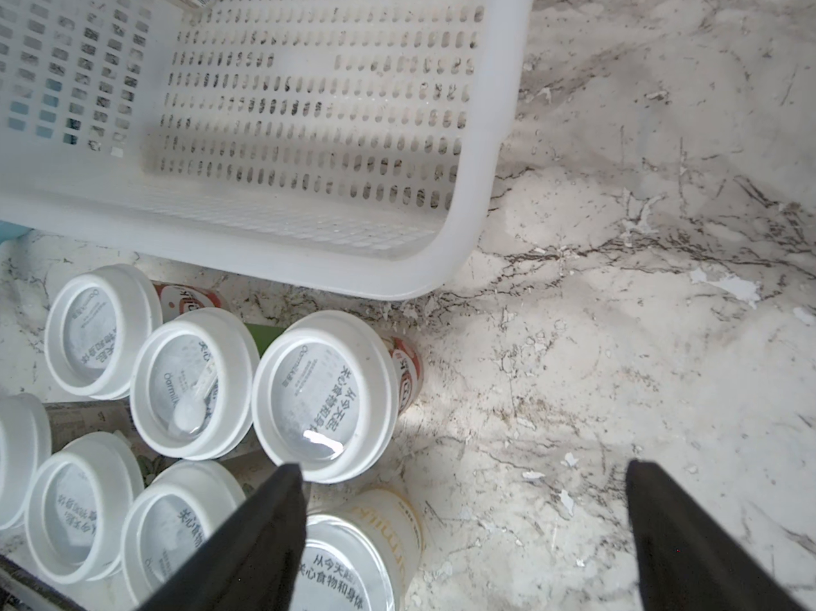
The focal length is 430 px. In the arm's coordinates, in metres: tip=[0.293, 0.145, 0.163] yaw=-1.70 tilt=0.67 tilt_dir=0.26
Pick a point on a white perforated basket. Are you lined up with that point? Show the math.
White perforated basket: pixel (274, 136)
Spot straight below the gripper: (536, 388)
Error right in the picture: about -0.178 m
Error up in the picture: about 0.152 m
Picture right, in the arm's axes = (cos(yaw), sin(yaw)) = (cos(-1.70), sin(-1.70)) = (-0.129, -0.992)
Picture up, in the arm's axes = (-sin(yaw), cos(yaw)) = (0.992, -0.129)
Move = error right * picture right + error up * picture up = -0.178 * (-0.129, -0.992) + 0.152 * (0.992, -0.129) = (0.174, 0.157) m
New position = tip + move = (0.293, 0.145) + (0.174, 0.157) = (0.467, 0.302) m
Distance to move = sqrt(0.174^2 + 0.157^2) = 0.234 m
Lined up (within 0.02 m)? 0.234 >= 0.02, so no
